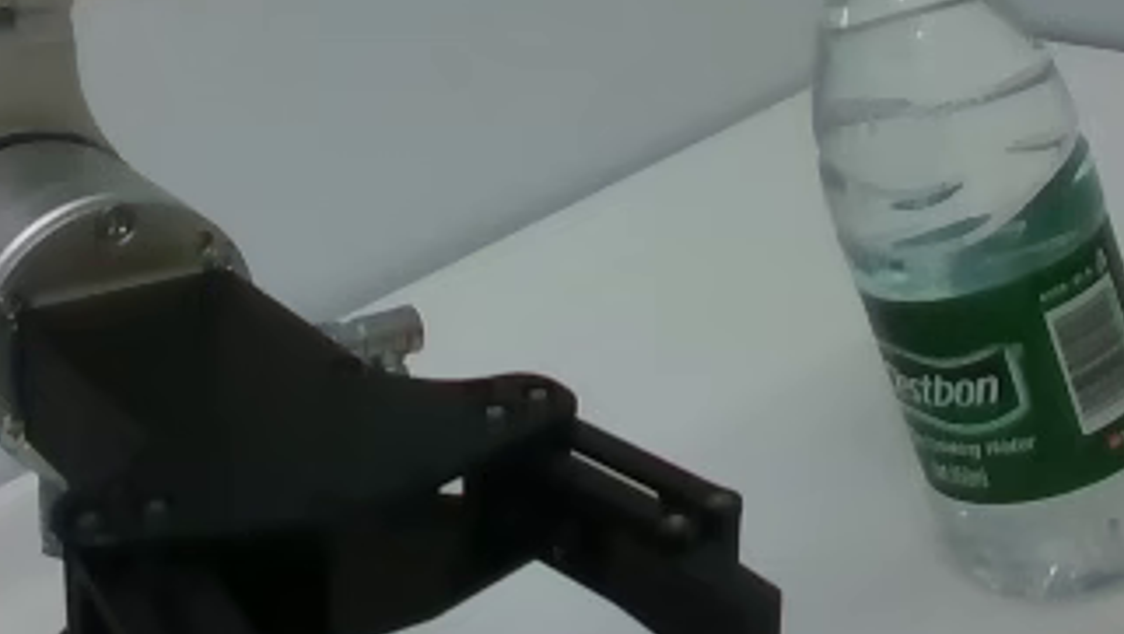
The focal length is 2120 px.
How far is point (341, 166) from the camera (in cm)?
88.4
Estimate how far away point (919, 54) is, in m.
0.462
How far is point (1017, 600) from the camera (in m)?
0.508
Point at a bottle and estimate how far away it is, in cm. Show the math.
Location: (957, 173)
Opposite edges: (849, 258), (1095, 177)
Size in pixels = sqrt((1095 - 849)**2 + (258 - 177)**2) = 259 px
Actual size ~ 5.7 cm
Depth = focal length * actual size / size in pixels = 2120 * 5.7 / 259 = 46.7 cm
